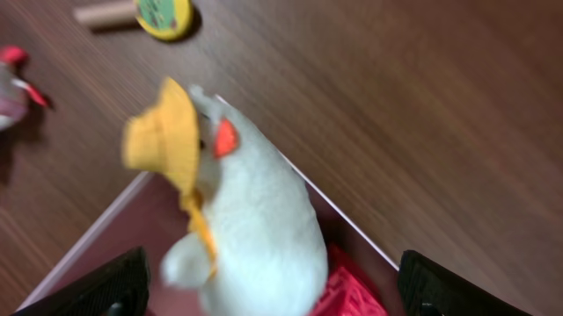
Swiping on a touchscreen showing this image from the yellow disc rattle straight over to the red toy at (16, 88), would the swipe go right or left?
Left
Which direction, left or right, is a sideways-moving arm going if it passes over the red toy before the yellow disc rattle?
Right
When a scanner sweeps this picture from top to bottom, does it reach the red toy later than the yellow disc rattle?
Yes
